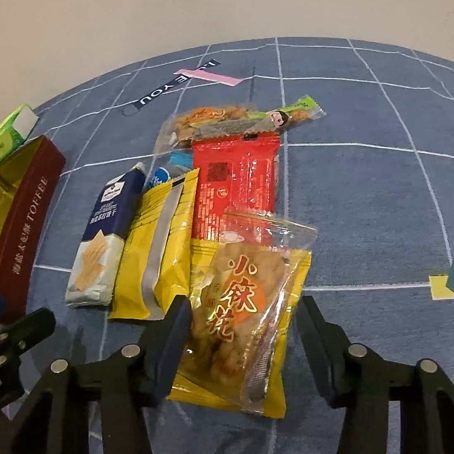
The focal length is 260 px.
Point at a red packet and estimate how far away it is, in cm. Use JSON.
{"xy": [236, 169], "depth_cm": 15.9}
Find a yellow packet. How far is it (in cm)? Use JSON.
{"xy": [154, 269], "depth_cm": 13.9}
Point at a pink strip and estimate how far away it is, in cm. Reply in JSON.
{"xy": [200, 74], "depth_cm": 30.5}
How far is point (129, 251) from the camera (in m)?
0.160
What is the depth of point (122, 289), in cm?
14.8
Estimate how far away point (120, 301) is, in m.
0.149
